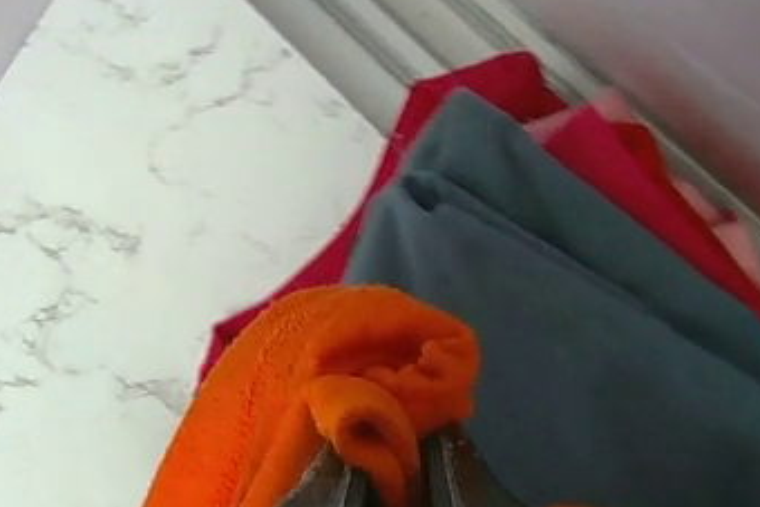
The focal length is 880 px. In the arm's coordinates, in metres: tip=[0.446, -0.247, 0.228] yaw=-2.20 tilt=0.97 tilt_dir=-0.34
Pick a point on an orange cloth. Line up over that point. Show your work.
Orange cloth: pixel (363, 371)
Going straight down, the gripper lands at: (548, 401)
Error right in the image ≈ 0.002 m
Error up in the image ≈ 0.011 m
Image right, in the arm's axes = (cos(yaw), sin(yaw)) = (cos(-2.20), sin(-2.20)) = (-0.589, -0.808)
Image up, in the arm's axes = (-sin(yaw), cos(yaw)) = (0.808, -0.589)
Move = error right × image right + error up × image up = 0.002 × (-0.589, -0.808) + 0.011 × (0.808, -0.589) = (0.008, -0.008) m
Target = tip + move = (0.446, -0.247) + (0.008, -0.008) = (0.454, -0.255) m
Length of the move = √(0.008² + (-0.008)²) = 0.011 m
Lined up already (within 0.02 m)? 0.011 < 0.02, so yes
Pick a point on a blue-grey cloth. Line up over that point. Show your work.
Blue-grey cloth: pixel (635, 394)
Going straight down, the gripper lands at: (548, 401)
Error right in the image ≈ 0.025 m
Error up in the image ≈ 0.002 m
Image right, in the arm's axes = (cos(yaw), sin(yaw)) = (cos(-2.20), sin(-2.20)) = (-0.589, -0.808)
Image up, in the arm's axes = (-sin(yaw), cos(yaw)) = (0.808, -0.589)
Move = error right × image right + error up × image up = 0.025 × (-0.589, -0.808) + 0.002 × (0.808, -0.589) = (-0.013, -0.021) m
Target = tip + move = (0.446, -0.247) + (-0.013, -0.021) = (0.433, -0.268) m
Length of the move = √((-0.013)² + (-0.021)²) = 0.025 m
Lined up already (within 0.02 m)? 0.025 ≥ 0.02, so no
